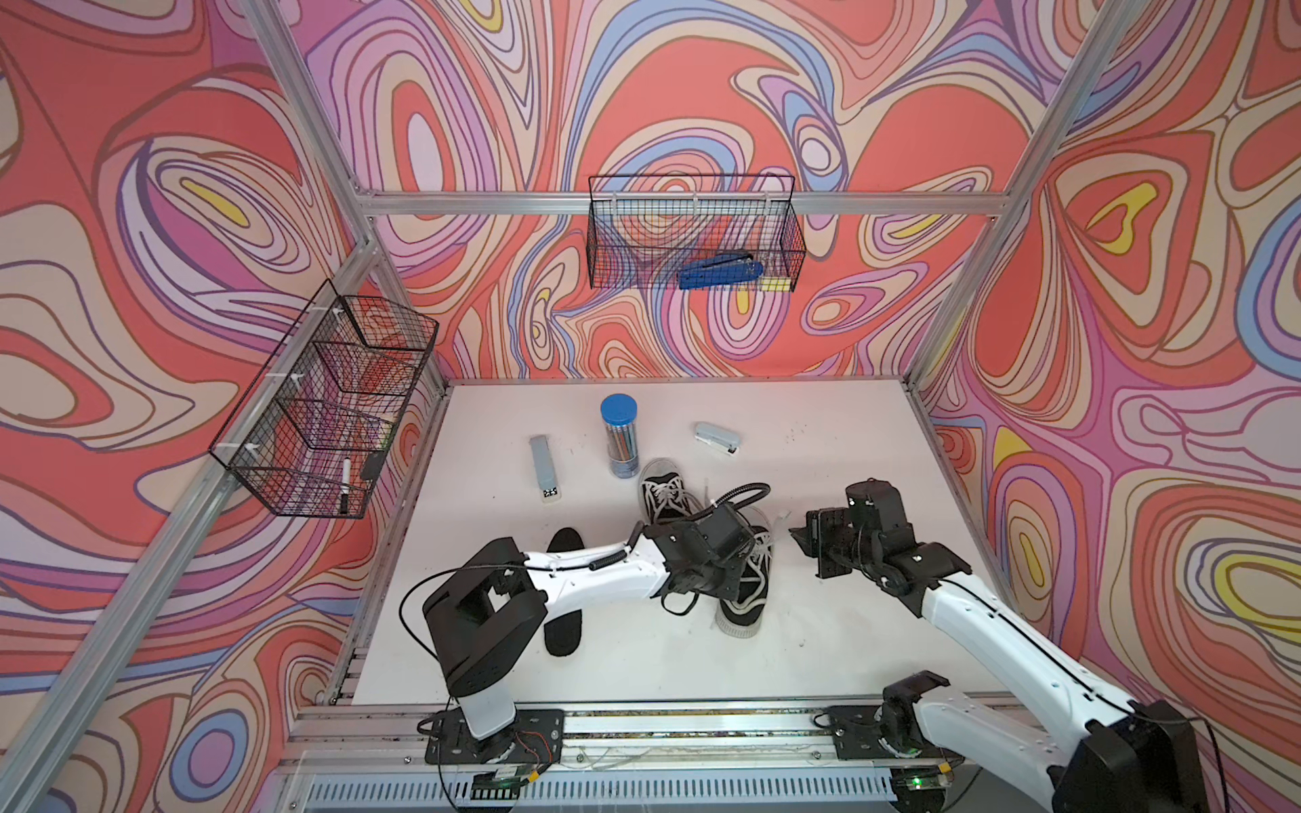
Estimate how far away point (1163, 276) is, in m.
0.647
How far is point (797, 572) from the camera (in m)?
0.907
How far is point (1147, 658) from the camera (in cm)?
67.7
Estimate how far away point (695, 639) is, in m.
0.847
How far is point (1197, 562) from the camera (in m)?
0.610
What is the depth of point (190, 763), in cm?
59.3
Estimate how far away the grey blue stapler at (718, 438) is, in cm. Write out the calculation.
Edge pixels: (694, 426), (741, 449)
True size ≈ 11.4 cm
Size in pixels = sqrt((741 - 694)^2 + (449 - 426)^2) = 52 px
Focal length ≈ 500 px
Distance = focal length * true size / size in pixels = 500 * 11.4 / 52 = 109.6 cm
